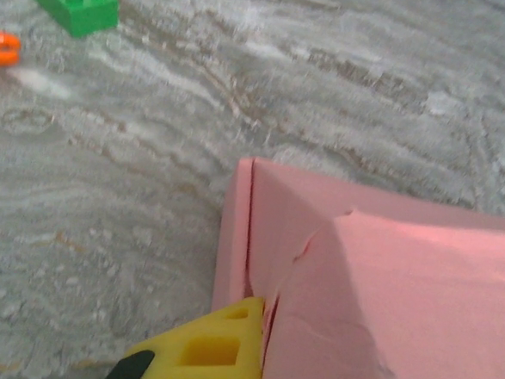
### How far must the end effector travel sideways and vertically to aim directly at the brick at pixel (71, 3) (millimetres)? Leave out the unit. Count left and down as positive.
(111, -86)

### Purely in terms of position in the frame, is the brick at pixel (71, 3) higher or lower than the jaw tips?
higher

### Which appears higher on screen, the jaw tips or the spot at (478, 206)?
the spot at (478, 206)

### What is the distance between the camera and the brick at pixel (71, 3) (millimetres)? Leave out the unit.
192

